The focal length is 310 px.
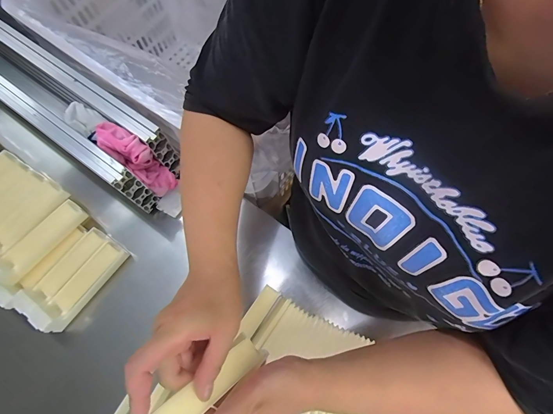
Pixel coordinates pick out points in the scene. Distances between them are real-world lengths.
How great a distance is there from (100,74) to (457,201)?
48.9cm

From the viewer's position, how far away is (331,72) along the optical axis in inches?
8.33

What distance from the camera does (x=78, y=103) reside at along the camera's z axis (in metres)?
0.46

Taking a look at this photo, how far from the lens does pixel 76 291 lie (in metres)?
0.46

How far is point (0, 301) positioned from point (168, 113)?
352 millimetres

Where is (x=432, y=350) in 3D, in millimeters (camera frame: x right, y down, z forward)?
(139, 128, 275)

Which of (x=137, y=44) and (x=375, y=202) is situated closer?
(x=375, y=202)

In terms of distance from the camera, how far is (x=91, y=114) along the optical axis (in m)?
0.46

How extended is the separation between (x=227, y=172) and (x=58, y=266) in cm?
34.8

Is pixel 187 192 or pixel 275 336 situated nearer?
pixel 187 192

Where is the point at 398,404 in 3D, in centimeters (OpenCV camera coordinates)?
(10.2, 16.5, 25.9)

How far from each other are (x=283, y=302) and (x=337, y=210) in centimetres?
22.3

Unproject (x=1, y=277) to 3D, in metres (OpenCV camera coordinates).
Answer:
(-0.381, 0.097, 0.430)

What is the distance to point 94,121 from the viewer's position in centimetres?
46.0

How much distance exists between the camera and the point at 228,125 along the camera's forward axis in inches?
12.85

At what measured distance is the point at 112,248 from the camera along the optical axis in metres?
0.48

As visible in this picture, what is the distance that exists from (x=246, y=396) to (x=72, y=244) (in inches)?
15.28

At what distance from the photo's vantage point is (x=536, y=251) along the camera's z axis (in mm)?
173

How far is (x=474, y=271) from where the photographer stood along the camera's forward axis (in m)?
0.20

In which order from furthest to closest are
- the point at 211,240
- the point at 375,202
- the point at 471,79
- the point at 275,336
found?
the point at 275,336
the point at 211,240
the point at 375,202
the point at 471,79

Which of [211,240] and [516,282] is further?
[211,240]

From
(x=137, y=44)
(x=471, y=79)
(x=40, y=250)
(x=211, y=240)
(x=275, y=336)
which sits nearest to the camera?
(x=471, y=79)

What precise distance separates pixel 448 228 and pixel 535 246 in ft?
0.15
